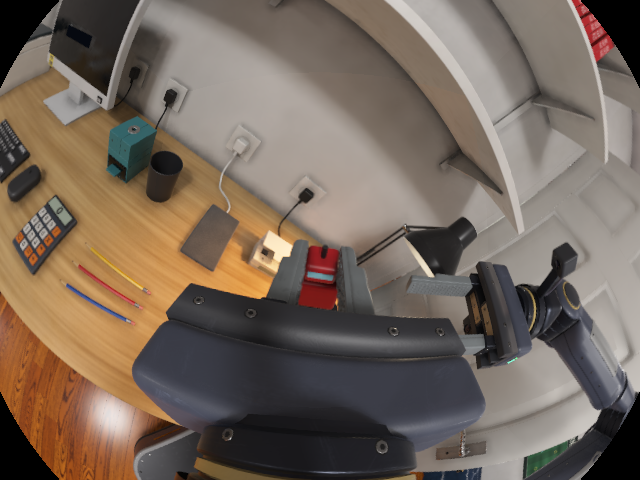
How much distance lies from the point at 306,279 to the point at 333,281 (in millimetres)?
22

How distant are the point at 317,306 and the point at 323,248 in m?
0.072

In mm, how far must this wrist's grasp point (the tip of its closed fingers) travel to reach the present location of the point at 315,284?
24

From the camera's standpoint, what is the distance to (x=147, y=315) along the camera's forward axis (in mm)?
280

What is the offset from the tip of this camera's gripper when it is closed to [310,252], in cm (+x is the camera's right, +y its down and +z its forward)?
(-0.9, -0.2, -1.1)

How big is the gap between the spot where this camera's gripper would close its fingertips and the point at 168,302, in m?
0.348

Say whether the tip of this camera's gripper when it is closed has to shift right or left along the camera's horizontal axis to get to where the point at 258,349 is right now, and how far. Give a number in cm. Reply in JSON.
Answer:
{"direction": "left", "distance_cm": 2.0}

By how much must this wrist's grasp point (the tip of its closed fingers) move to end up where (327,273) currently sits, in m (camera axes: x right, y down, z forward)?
(0.003, 0.012, -0.017)

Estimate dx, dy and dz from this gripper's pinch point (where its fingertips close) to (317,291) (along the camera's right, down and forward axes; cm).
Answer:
(-0.4, 3.0, 0.2)

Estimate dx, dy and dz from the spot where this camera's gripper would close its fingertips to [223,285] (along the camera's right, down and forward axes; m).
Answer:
(-0.214, 0.089, 0.265)

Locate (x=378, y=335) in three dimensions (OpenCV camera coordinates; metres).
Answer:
(0.020, 0.033, 0.066)

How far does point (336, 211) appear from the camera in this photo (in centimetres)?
67.2

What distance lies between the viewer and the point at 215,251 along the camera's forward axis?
0.444 meters

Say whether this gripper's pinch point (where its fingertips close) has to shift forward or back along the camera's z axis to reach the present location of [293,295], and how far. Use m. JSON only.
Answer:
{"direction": "back", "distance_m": 0.064}

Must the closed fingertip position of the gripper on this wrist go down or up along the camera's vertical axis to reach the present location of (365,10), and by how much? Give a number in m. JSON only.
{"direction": "up", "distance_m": 0.377}

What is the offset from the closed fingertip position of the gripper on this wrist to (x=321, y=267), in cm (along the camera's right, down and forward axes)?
(-0.1, 0.8, -1.8)

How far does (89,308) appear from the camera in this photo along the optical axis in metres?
0.197

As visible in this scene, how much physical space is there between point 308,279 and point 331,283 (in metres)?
0.020

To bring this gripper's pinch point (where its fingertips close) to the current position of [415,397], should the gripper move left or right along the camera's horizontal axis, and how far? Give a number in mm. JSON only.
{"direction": "right", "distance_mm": 24}

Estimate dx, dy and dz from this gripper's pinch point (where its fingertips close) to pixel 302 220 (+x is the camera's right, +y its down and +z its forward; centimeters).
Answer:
(-6.1, -7.6, 54.8)
